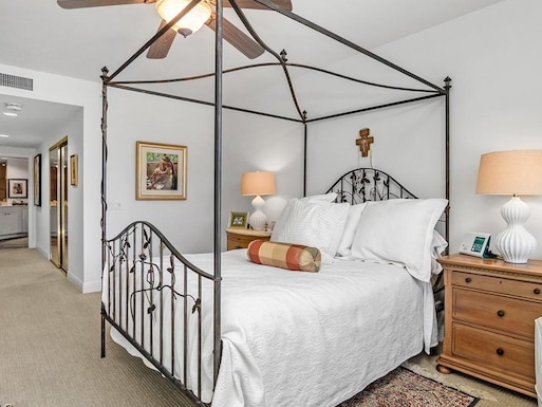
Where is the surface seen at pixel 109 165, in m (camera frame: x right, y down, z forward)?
(-1.92, -0.46, 4.45)

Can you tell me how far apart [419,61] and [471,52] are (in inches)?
16.5

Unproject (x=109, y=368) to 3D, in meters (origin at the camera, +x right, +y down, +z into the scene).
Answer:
(-1.08, 1.10, 2.52)

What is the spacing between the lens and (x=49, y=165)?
6598 mm

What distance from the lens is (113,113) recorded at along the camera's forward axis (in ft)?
14.7

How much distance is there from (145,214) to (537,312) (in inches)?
162

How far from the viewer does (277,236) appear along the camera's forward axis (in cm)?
309

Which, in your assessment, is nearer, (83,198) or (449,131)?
(449,131)

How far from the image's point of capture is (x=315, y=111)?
3968 mm

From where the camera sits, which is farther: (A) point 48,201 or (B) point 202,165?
(A) point 48,201

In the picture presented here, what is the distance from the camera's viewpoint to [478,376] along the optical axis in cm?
223

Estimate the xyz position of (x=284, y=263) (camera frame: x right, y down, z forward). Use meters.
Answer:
(0.09, 0.38, 2.38)

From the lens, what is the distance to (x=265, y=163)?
465 centimetres

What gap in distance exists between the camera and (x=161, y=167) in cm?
484

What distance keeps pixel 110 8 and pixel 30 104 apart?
2207 millimetres

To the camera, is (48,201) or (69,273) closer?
(69,273)

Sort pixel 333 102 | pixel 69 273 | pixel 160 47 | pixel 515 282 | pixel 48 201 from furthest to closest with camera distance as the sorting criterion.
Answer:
pixel 48 201, pixel 69 273, pixel 333 102, pixel 160 47, pixel 515 282

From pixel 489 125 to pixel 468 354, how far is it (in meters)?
1.57

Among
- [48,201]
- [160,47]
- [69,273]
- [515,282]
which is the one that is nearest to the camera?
[515,282]

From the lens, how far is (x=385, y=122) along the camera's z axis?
3.28m

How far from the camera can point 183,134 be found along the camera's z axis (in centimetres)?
504

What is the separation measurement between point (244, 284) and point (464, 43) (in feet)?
7.99

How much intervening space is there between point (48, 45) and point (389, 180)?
3257mm
